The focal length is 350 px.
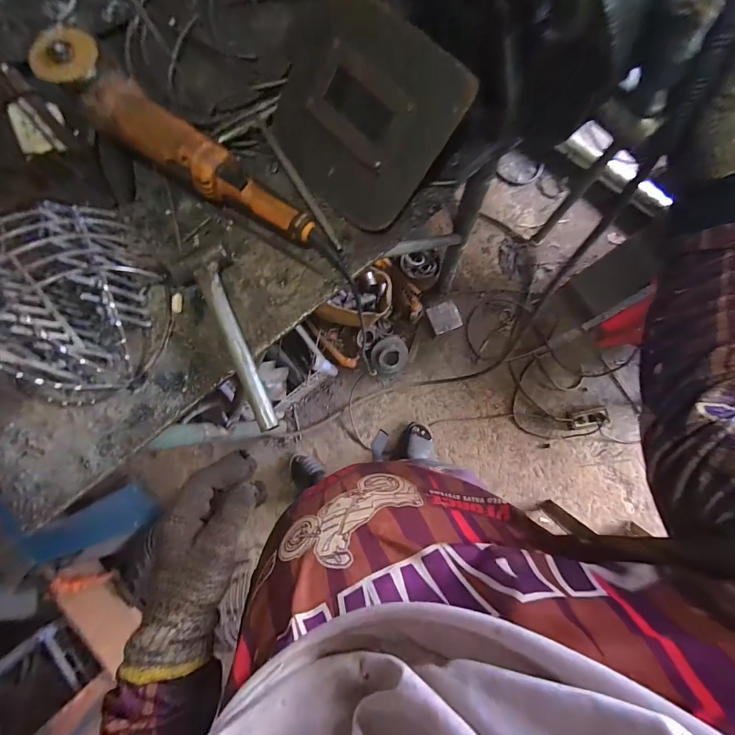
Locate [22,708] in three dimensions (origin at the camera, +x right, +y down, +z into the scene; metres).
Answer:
(-1.087, 1.075, 1.097)

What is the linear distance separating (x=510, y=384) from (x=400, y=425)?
0.425 m

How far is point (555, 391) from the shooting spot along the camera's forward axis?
4.065 feet

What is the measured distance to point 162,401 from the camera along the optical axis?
42.9 cm

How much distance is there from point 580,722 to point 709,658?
2.52 inches

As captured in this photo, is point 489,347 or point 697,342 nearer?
point 697,342

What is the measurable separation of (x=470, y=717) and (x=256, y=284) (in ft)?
1.433

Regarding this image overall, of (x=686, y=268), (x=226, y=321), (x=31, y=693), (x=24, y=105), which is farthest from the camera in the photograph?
(x=31, y=693)

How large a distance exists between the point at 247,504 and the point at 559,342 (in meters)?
1.242

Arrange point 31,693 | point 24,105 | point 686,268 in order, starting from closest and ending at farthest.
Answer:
point 686,268 → point 24,105 → point 31,693

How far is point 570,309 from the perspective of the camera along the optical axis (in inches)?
49.06

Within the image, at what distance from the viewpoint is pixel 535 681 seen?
0.144 m

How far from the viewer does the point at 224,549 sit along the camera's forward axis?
0.298 meters

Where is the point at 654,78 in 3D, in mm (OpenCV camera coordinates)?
(225, -226, 273)

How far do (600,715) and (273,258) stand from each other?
0.467 meters

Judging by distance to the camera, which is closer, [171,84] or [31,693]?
[171,84]

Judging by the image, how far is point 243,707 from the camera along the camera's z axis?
18.3 cm

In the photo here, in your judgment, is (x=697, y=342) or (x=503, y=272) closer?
(x=697, y=342)

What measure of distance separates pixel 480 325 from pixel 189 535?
3.903ft

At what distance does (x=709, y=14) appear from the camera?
232 millimetres

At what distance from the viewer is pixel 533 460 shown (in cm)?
123.6

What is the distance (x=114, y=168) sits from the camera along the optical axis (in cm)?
48.1

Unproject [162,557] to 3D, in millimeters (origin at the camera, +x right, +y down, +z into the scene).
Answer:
(-170, 157, 288)
